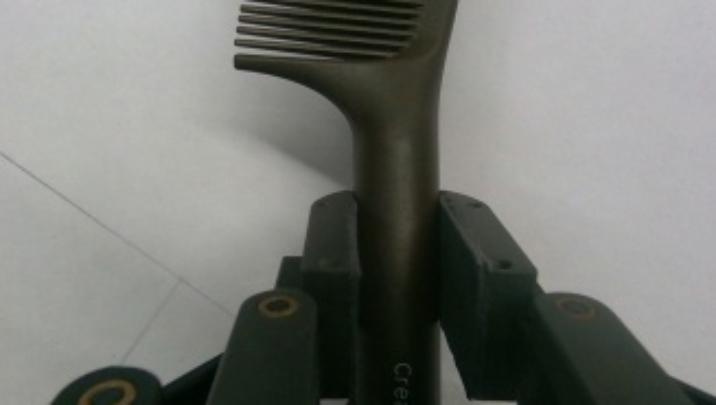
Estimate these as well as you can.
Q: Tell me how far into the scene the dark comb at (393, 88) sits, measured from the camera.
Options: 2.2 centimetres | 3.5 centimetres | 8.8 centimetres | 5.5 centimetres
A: 8.8 centimetres
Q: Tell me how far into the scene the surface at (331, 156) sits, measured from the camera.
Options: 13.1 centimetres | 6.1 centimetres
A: 13.1 centimetres
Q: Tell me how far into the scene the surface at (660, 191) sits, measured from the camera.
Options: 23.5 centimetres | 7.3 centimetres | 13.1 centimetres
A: 13.1 centimetres
